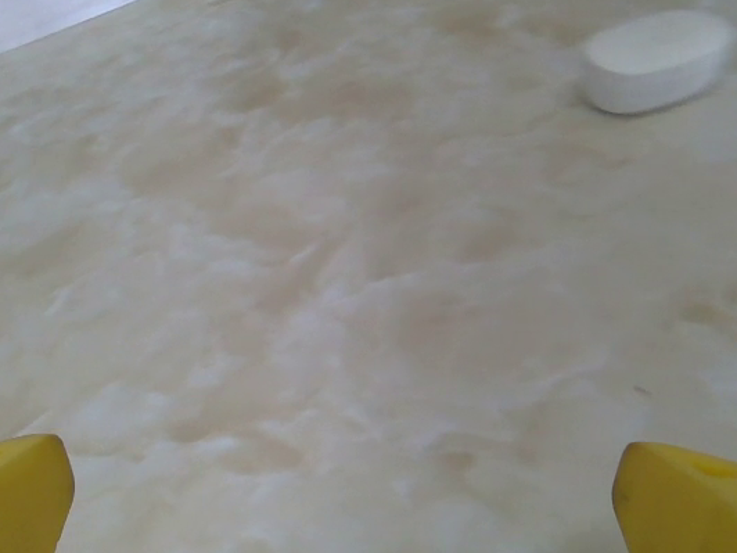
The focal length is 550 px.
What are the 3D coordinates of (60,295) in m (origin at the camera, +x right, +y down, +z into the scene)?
(-0.146, 0.009, 0.248)

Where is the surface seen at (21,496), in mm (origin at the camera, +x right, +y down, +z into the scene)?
(-54, 35, 82)

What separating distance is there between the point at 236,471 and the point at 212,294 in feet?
0.261

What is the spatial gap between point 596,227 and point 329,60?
0.193m

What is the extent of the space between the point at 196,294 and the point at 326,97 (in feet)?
0.455

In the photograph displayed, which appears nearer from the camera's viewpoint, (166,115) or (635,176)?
(635,176)

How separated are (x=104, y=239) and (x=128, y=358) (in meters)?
0.078

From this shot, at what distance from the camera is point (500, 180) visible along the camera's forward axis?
24.1 cm

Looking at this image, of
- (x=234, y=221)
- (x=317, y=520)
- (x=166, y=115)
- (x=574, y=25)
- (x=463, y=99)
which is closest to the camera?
(x=317, y=520)

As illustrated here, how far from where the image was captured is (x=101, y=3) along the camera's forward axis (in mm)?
431

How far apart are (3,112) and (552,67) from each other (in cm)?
36.4

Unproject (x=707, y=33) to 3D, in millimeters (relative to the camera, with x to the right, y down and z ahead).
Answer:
(143, -103, 236)

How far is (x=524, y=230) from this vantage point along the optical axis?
0.222 meters

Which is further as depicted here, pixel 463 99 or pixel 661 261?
pixel 463 99

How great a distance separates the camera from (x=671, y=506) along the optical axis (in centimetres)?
8.1

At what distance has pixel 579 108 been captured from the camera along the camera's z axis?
25.9 centimetres

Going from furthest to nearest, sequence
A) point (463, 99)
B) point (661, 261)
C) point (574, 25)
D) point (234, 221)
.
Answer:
point (574, 25), point (463, 99), point (234, 221), point (661, 261)

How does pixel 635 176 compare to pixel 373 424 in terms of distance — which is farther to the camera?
pixel 635 176

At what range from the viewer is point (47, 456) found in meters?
0.090

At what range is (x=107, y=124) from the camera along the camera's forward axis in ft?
1.089

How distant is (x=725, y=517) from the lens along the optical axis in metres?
0.071

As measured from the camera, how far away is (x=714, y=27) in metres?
0.238
